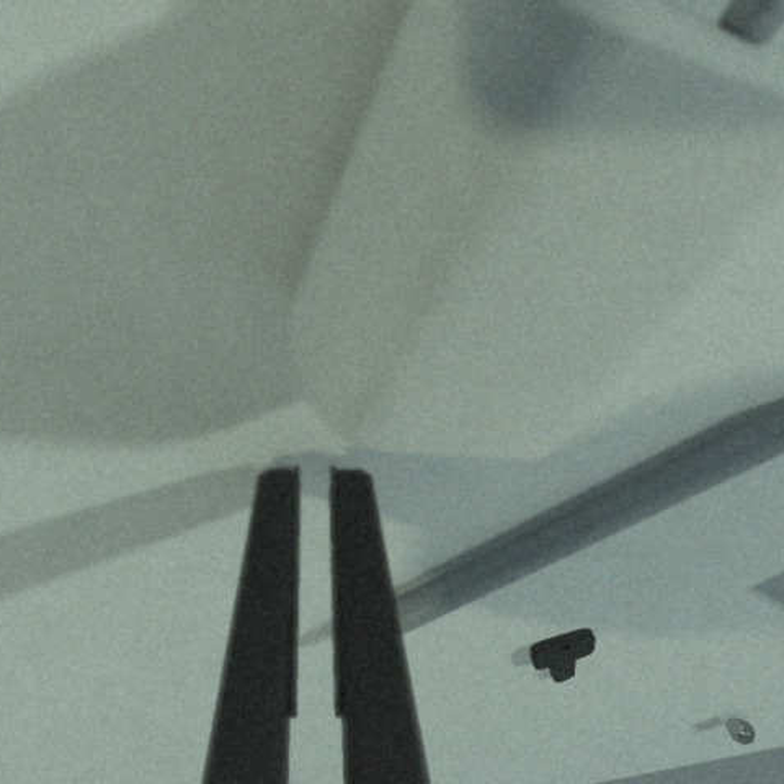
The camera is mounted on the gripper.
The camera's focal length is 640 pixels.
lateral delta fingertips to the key Roughly 0.08 metres to the right.
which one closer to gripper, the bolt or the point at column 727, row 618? The point at column 727, row 618, it's closer.
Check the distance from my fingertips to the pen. roughly 0.07 metres
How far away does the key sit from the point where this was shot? The camera is 0.20 metres from the key.
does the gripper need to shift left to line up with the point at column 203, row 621 Yep
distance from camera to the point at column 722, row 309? Close to 0.10 metres.
